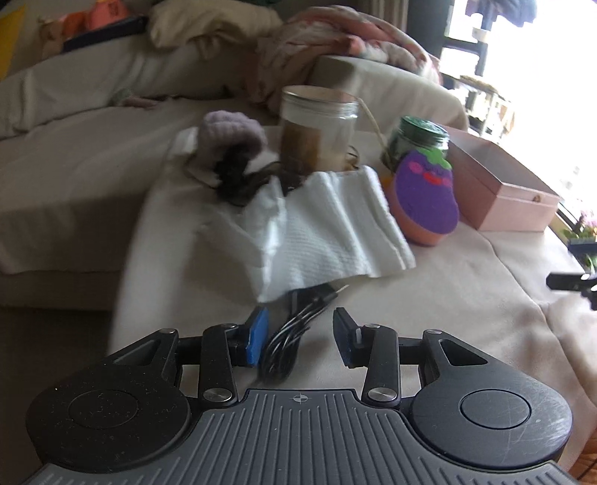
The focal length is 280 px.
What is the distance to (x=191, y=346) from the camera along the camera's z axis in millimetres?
90

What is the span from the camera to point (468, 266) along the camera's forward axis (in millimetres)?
233

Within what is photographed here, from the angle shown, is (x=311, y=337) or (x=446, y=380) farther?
(x=311, y=337)

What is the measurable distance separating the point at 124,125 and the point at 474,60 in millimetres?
2964

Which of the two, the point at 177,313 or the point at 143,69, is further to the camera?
the point at 143,69

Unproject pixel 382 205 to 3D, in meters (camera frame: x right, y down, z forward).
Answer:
(0.068, -0.033, 0.220)

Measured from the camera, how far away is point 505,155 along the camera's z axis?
1.307 feet

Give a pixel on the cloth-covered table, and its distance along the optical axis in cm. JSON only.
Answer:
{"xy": [448, 316], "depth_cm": 18.6}

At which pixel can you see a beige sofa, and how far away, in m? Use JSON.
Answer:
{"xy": [92, 85], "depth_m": 0.678}

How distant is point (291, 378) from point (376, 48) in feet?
2.157

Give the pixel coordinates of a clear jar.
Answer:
(317,130)

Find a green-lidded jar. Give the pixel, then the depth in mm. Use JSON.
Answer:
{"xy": [419, 144], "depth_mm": 292}

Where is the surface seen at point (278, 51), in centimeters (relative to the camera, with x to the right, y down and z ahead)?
(-5.3, -50.4, 59.9)

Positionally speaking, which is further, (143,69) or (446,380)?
(143,69)

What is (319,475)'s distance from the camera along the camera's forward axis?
0.123ft

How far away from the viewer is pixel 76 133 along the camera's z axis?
545mm

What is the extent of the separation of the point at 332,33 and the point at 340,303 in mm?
678

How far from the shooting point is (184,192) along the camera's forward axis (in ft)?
0.863

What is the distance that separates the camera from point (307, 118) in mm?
232

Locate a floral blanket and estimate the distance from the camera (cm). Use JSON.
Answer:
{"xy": [335, 33], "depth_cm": 54.7}

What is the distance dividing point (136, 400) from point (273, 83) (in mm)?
762

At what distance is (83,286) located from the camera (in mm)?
522
